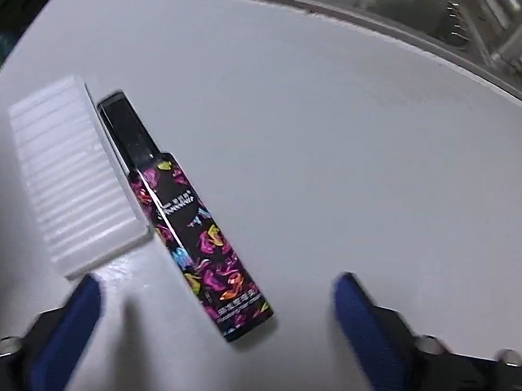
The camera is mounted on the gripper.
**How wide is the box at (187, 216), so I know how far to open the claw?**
2.2 centimetres.

